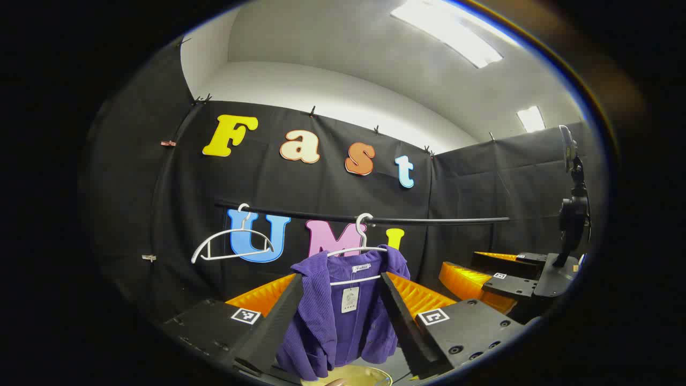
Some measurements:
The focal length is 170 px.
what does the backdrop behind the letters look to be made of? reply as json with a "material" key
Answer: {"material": "fabric"}
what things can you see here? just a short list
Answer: colorful letters, black curtains, a rail, hangers, a purple garment, gripper jaws, ceiling lights
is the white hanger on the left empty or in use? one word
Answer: empty
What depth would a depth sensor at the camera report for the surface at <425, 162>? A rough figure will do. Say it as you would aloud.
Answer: One hundred twenty-four centimetres
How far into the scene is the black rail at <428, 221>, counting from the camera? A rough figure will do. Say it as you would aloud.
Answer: Thirty-six centimetres
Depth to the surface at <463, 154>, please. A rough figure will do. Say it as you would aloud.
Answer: Ninety-four centimetres
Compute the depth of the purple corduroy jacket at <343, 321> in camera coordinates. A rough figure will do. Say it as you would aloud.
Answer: Thirty-five centimetres
